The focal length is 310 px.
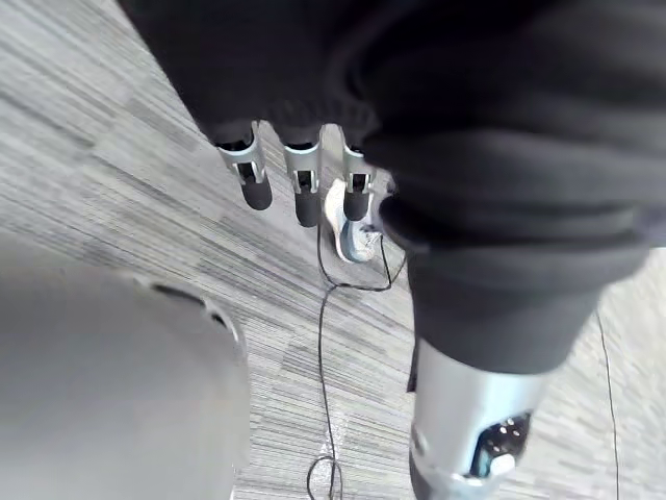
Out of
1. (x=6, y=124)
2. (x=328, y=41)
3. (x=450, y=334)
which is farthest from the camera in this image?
(x=6, y=124)

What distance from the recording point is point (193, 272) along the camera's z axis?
593 mm

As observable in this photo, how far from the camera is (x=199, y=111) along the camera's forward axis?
93mm

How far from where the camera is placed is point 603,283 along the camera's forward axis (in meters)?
0.06

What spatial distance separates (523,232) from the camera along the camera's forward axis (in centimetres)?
6.2

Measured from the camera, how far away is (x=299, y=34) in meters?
0.06

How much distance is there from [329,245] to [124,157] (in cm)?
44.1

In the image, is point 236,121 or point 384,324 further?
point 384,324

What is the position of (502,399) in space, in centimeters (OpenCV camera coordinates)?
(4.1, 3.5, 8.0)

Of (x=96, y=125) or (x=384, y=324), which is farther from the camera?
(x=384, y=324)

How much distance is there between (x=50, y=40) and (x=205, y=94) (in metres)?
0.68

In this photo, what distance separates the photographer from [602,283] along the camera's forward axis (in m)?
0.06

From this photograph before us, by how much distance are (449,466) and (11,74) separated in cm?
74.2

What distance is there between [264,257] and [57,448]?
533mm

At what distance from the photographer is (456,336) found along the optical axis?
8.0cm

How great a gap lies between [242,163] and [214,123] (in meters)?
0.06

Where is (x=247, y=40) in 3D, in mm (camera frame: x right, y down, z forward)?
(-20, -46, 65)

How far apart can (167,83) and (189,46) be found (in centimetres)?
67.2

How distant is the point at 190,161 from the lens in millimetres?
608

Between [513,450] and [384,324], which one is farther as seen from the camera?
[384,324]

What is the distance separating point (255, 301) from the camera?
0.66 meters

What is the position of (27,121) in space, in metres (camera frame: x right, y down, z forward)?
(-0.484, -0.215, 0.478)

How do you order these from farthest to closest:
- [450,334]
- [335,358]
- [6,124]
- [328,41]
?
[335,358] > [6,124] > [450,334] > [328,41]
